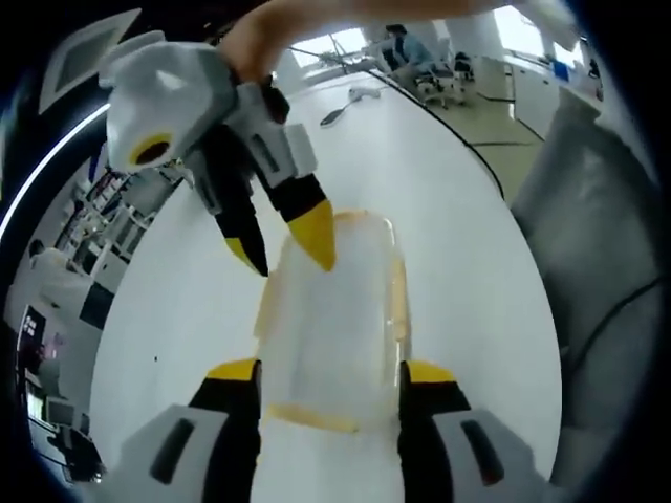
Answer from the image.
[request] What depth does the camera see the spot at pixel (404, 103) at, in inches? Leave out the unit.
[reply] 21
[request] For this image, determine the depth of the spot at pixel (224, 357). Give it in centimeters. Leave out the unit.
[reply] 24
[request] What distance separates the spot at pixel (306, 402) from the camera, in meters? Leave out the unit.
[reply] 0.18
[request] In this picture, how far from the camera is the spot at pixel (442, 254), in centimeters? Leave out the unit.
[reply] 22
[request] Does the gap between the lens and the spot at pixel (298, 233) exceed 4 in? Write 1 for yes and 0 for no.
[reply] 1
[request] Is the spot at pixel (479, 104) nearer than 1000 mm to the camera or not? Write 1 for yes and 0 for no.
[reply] 0
